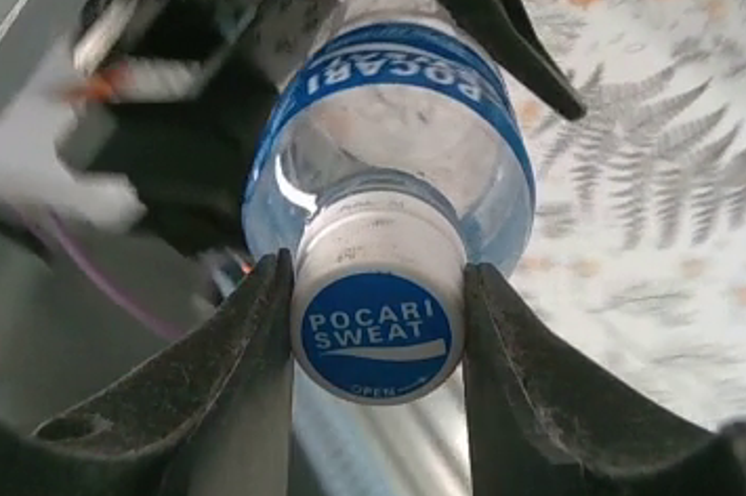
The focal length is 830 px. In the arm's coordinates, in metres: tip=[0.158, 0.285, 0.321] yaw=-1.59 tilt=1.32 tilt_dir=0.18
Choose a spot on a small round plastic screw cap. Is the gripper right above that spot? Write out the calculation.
Small round plastic screw cap: at (377, 322)
Going straight down, the gripper lands at: (383, 273)
Error right in the image ≈ 0.022 m
Error up in the image ≈ -0.017 m
Image right, in the arm's axes = (cos(yaw), sin(yaw)) = (cos(-1.59), sin(-1.59)) = (-0.019, -1.000)
Image up, in the arm's axes = (-sin(yaw), cos(yaw)) = (1.000, -0.019)
Move = error right * image right + error up * image up = 0.022 * (-0.019, -1.000) + (-0.017) * (1.000, -0.019) = (-0.017, -0.022) m
Target = tip + move = (0.158, 0.285) + (-0.017, -0.022) = (0.141, 0.263) m
Distance to move = sqrt((-0.017)^2 + (-0.022)^2) = 0.028 m
Lined up (within 0.02 m)? 0.028 >= 0.02, so no
